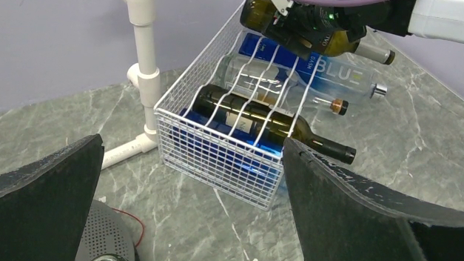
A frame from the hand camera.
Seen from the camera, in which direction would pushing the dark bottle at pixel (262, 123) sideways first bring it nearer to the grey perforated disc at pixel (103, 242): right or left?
left
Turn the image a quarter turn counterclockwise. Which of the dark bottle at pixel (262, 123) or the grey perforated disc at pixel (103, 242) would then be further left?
the dark bottle
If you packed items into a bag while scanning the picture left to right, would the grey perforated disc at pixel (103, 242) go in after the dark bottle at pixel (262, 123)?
no
